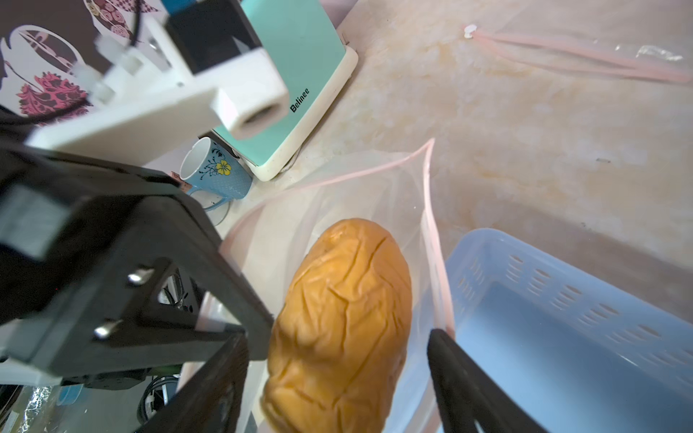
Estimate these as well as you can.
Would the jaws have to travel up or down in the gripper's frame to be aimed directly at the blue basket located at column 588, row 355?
Down.
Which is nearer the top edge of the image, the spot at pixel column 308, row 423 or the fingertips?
The fingertips.
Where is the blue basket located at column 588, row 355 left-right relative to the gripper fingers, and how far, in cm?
17.1 centimetres to the right.
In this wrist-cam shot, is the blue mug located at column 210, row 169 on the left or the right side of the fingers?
Left.
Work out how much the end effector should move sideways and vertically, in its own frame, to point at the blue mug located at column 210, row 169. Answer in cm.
21.6 centimetres to the left; 3.9 centimetres down.
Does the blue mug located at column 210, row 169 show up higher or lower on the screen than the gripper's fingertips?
Higher.
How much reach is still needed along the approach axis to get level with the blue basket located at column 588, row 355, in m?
0.046 metres.
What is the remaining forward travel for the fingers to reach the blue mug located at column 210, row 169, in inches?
12.9 inches.
